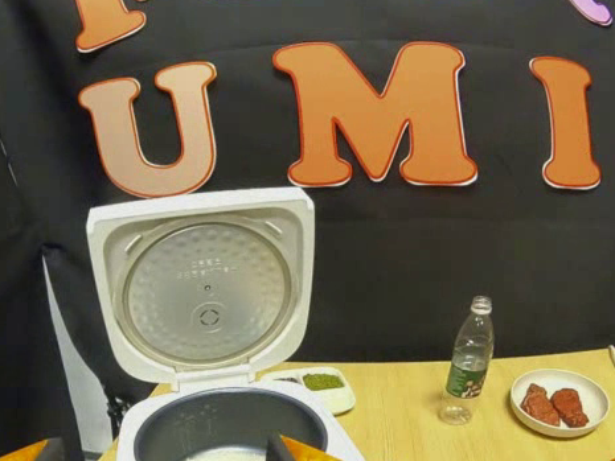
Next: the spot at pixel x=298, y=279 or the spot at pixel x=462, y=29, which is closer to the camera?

The spot at pixel x=298, y=279.

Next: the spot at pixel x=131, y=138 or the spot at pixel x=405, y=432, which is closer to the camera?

The spot at pixel x=405, y=432.

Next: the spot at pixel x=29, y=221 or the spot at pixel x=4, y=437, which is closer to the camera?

The spot at pixel x=4, y=437.

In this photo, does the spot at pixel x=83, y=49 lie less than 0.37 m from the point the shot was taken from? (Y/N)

N.

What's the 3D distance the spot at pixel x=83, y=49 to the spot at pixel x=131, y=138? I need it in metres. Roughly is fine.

Roughly 0.28 m.

